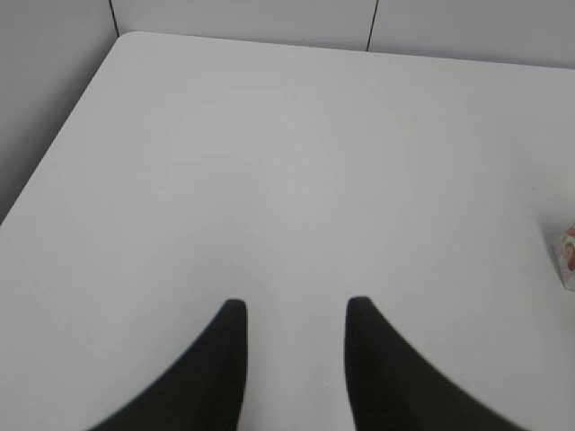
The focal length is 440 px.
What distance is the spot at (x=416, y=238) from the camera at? ~46.5 centimeters
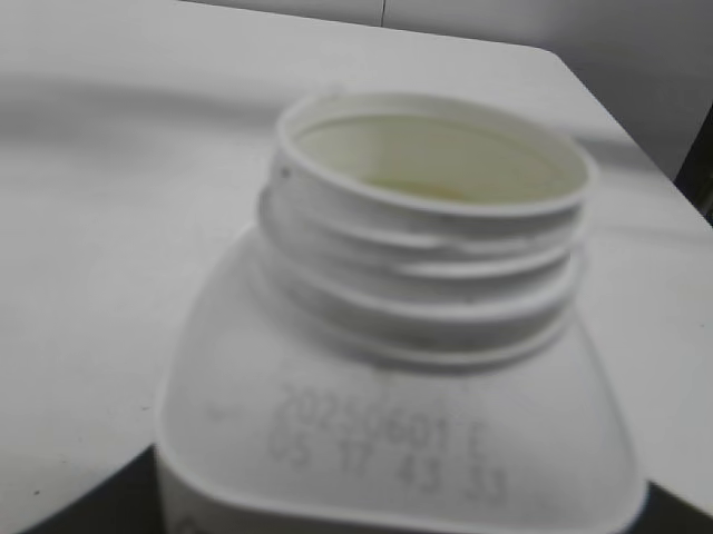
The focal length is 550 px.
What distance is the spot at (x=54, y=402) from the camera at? ~17.6 centimeters
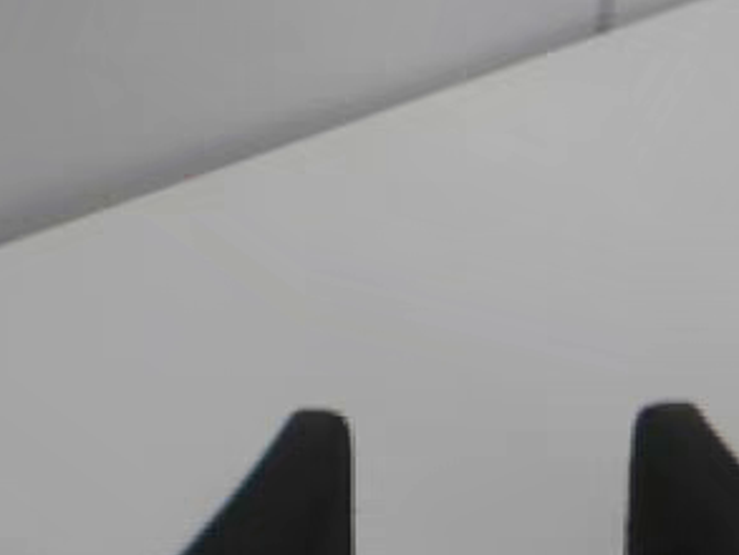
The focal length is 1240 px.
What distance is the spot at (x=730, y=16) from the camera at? ~62.5 centimeters
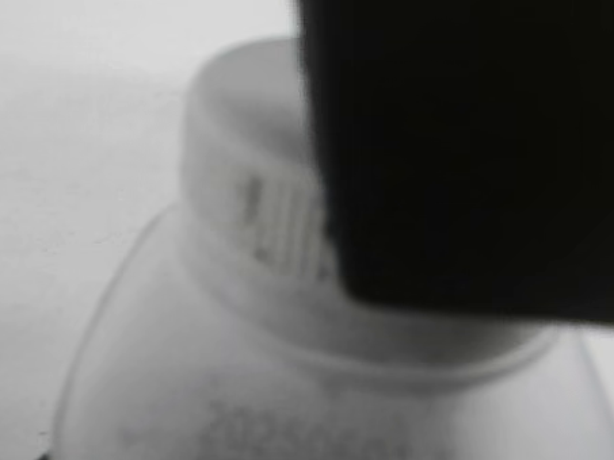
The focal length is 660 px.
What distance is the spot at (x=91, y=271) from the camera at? ~23.3 centimeters
